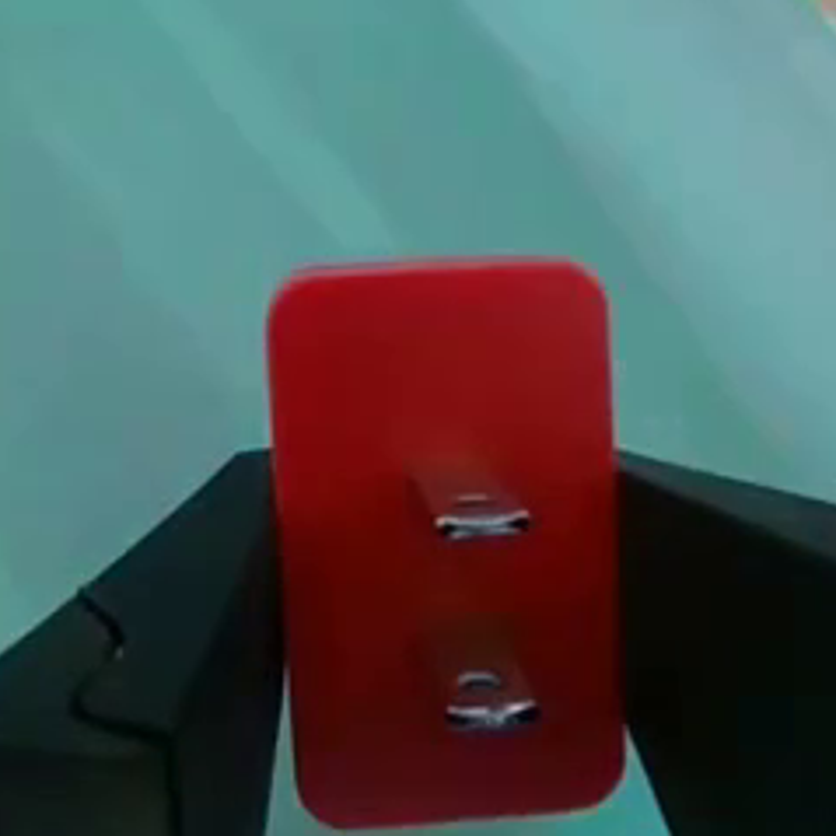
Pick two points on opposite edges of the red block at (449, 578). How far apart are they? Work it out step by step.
Real span ≈ 4.5 cm
Endpoints: (432, 265), (463, 820)
Apparent span = sqrt((463 - 432)^2 + (820 - 265)^2) = 556 px
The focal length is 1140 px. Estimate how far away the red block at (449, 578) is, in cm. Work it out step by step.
Depth = focal length * real span / apparent span = 1140 * 4.5 / 556 = 9.2 cm
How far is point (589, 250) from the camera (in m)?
0.225
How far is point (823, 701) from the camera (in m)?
0.063
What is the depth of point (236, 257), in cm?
21.5
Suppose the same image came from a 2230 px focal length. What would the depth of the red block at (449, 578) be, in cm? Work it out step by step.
Depth = focal length * real span / apparent span = 2230 * 4.5 / 556 = 18.0 cm
